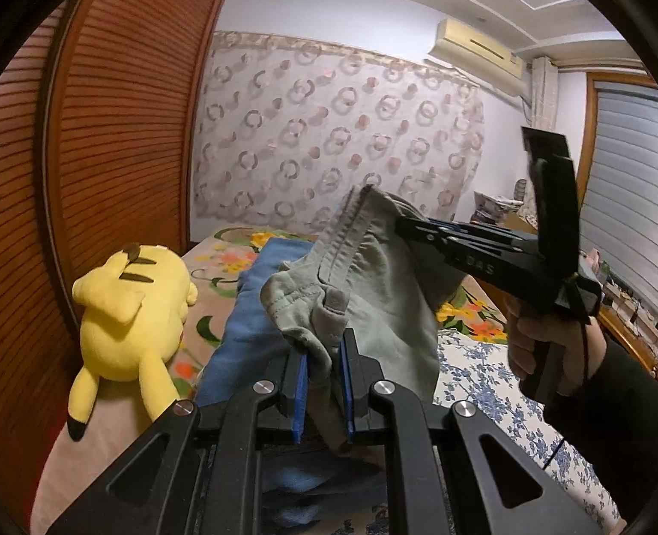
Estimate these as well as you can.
> Under 20cm from the camera, point column 186, row 384?
no
> distance from camera to point column 282, row 79 (cm)?
That's 149.6cm.
> Along the viewing direction, how far away is point column 405, row 389 (cm)?
Roughly 7.5cm from the viewpoint.
> Estimate the real-world distance between point column 282, row 79 and point column 371, row 213. (Unit: cm)
About 186.8cm, straight-line.
> Compute the depth of point column 302, row 182 in camera coordinates. (Unit: cm)
Looks like 184.5cm.
> depth of point column 371, row 213
(Unit: cm)
About 17.2cm.
> I'd like the distance from the camera to point column 314, row 322. (Unit: cm)
Somewhere near 11.5cm.
> What's the straight distance from point column 405, row 389 over to point column 186, row 384 (cm)?
About 47.3cm.
